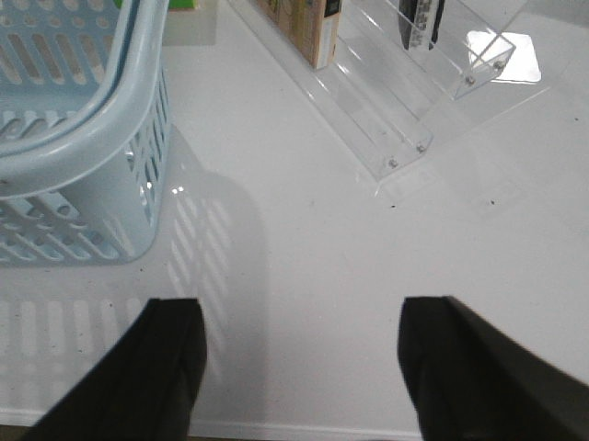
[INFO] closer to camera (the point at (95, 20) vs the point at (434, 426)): the point at (434, 426)
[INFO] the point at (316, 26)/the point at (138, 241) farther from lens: the point at (316, 26)
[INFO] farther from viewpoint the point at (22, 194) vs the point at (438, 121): the point at (438, 121)
